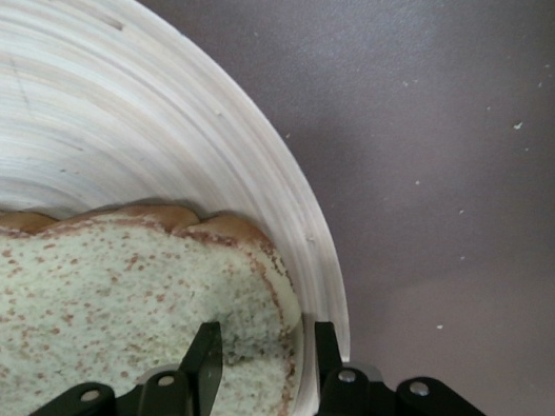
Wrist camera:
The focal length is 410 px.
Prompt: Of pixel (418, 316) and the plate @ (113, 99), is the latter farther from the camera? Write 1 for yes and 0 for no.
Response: 0

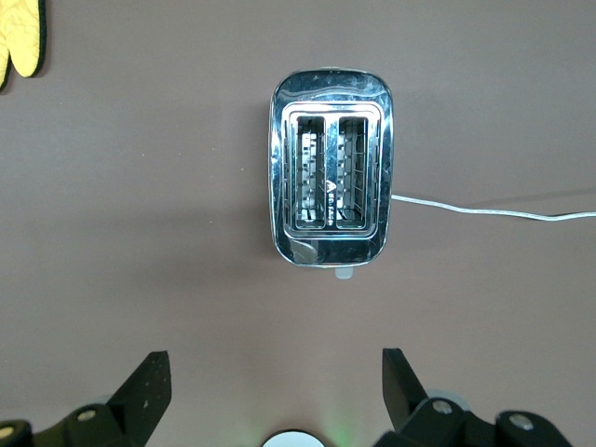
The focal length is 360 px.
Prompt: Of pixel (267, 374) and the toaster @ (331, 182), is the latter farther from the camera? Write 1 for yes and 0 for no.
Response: 0

